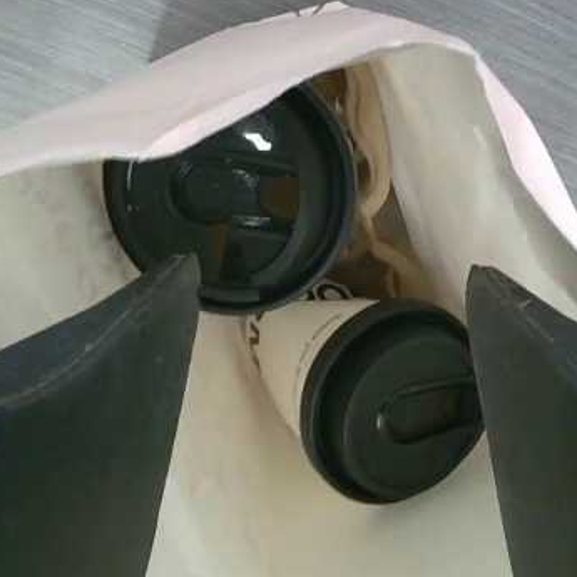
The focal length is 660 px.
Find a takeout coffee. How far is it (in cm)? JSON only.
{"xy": [367, 378], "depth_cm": 25.9}
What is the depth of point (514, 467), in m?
0.109
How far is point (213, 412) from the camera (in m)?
0.269
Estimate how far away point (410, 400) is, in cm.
27.1
